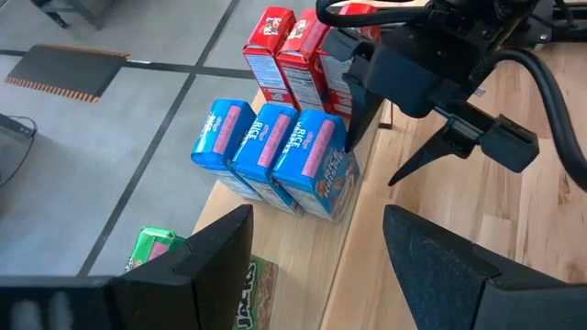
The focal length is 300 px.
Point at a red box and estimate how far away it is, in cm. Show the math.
Location: (298, 60)
Opposite edges: (278, 61), (318, 60)
Size in the image = √((318 − 278)² + (61 − 60)²) = 40 px
True size ≈ 4.5 cm
Distance from the camera = focal length × true size ÷ size in the image = 300 × 4.5 ÷ 40 = 33.8 cm
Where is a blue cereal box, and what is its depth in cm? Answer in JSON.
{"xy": [316, 173], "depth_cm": 25.0}
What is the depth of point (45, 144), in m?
2.280
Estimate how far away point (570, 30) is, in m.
0.504
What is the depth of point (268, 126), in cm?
27.8
